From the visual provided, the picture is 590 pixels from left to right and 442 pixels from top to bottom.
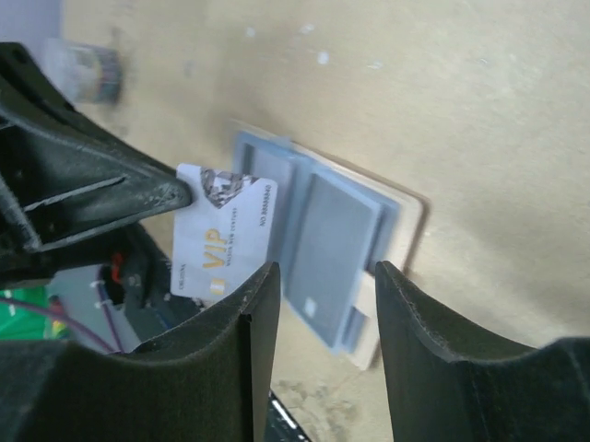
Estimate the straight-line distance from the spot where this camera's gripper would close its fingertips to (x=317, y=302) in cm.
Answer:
8.6

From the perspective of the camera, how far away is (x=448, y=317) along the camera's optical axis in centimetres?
8.8

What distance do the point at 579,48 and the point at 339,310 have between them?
6.24 inches

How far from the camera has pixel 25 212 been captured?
207 mm

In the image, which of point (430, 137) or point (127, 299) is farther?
point (127, 299)

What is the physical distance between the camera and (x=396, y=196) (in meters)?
0.195

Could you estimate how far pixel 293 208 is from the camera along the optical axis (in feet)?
0.782

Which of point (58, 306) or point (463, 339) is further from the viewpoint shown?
point (58, 306)

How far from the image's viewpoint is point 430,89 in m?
0.175

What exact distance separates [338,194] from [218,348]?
15.0 centimetres

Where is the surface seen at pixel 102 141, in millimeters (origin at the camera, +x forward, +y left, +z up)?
(213, 97, 40)

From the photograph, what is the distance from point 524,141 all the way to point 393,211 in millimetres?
68

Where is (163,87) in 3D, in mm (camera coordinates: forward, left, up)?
(363, 114, 117)

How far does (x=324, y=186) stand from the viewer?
0.723ft

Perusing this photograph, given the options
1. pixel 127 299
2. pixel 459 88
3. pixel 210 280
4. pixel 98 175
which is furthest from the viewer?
pixel 127 299

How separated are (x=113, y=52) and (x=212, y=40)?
0.186 m

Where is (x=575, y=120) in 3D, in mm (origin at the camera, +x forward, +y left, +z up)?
(135, -101, 36)

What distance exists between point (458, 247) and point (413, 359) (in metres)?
0.112

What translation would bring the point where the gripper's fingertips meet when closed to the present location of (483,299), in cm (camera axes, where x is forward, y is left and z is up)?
(1.9, -7.1, -1.7)

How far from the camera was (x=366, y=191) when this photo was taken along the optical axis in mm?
205

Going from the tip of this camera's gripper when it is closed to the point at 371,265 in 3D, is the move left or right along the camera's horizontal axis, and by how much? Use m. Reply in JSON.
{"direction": "right", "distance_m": 0.027}

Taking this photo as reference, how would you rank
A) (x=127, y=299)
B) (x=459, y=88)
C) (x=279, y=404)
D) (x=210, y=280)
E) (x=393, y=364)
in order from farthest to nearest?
(x=127, y=299) > (x=279, y=404) > (x=210, y=280) > (x=459, y=88) > (x=393, y=364)

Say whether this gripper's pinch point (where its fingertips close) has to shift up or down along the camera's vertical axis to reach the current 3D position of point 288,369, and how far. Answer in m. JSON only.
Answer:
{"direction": "down", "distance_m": 0.087}

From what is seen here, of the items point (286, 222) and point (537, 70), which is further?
point (286, 222)

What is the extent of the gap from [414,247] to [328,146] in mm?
75

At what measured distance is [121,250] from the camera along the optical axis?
18.01 inches

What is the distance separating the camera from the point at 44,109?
0.214m
